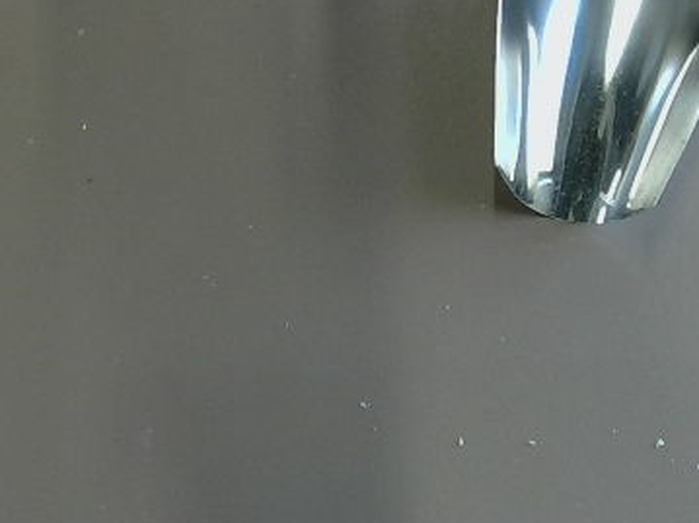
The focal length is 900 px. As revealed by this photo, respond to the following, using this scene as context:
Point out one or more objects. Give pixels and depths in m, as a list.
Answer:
- metal scoop [622,107]: 0.349 m

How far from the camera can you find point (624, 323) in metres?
0.364

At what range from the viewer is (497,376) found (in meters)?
0.370

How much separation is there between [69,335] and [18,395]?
3.3 centimetres

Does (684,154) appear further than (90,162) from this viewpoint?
No

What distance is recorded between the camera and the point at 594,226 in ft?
1.207

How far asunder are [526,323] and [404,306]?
0.052 m

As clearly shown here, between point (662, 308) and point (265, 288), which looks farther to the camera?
point (265, 288)

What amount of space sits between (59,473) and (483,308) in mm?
189

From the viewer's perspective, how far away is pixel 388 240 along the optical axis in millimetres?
379

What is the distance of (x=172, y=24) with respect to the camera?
39.8cm

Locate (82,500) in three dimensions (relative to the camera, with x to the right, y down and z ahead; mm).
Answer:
(-109, 99, 390)

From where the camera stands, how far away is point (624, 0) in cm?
35.0

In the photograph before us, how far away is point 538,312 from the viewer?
369 millimetres

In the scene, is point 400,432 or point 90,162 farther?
point 90,162

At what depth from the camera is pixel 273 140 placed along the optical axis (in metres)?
0.389

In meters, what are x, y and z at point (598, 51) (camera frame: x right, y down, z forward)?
(0.100, -0.084, 0.351)

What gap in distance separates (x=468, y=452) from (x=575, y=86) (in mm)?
155
